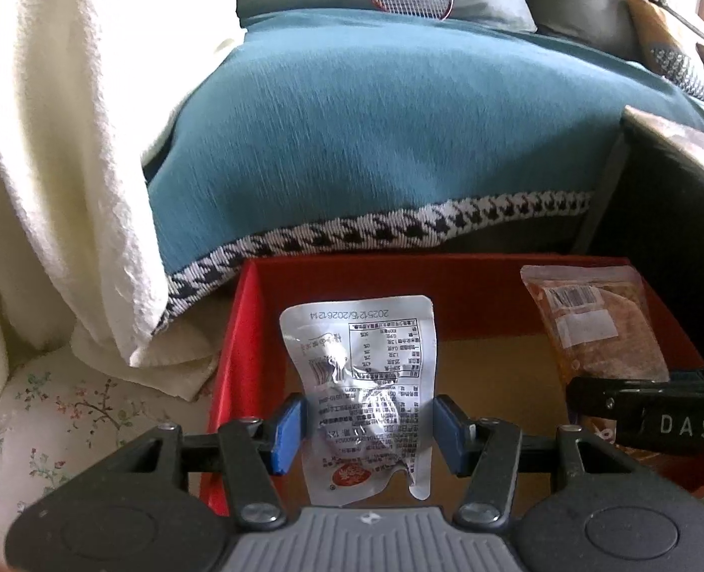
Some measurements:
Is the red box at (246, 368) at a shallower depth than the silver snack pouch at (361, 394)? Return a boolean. False
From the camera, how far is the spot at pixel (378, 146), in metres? Depth: 0.198 metres.
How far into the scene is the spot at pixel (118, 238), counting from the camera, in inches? The camera is 5.6 inches from the spot at pixel (118, 238).
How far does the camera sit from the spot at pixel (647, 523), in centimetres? The spot at pixel (647, 523) sits about 4.0 centimetres away.
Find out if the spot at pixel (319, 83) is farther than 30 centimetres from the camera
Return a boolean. False
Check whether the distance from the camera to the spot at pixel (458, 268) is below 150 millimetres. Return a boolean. False
